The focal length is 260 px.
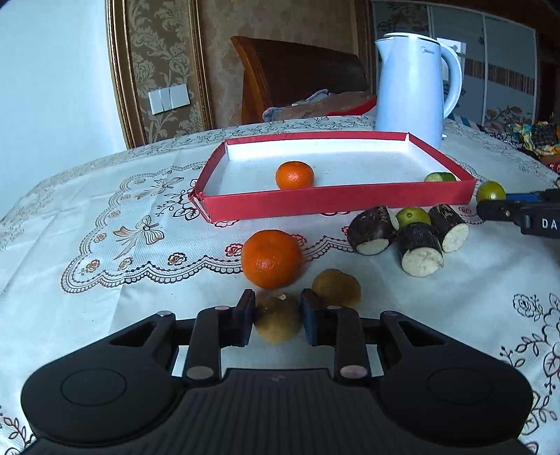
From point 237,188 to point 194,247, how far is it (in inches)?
4.61

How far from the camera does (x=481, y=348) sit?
4.76 inches

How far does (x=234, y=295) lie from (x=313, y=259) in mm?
71

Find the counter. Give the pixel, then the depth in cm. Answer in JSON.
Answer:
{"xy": [104, 280], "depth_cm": 20.2}

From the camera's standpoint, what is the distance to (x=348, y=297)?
6.10 inches

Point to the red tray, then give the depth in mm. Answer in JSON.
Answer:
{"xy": [335, 203], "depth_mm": 254}

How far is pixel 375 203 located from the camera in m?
0.258

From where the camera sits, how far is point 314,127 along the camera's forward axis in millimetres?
578

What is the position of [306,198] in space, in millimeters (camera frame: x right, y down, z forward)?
(28, -33, 248)

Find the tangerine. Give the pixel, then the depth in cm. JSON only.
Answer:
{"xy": [271, 259], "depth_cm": 17.2}

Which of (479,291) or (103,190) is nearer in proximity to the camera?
(479,291)

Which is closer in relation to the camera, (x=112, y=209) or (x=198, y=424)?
(x=198, y=424)

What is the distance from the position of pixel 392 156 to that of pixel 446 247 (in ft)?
0.778

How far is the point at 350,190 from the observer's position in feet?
0.799

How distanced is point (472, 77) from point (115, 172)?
3887 mm

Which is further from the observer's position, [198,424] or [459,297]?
[459,297]

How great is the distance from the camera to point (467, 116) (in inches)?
100.82

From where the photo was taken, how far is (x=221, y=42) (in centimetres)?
99.4

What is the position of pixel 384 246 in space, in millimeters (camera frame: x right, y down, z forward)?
(86, 11, 198)

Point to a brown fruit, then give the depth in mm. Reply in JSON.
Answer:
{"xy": [278, 321], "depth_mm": 132}

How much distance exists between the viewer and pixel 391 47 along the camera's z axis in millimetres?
371
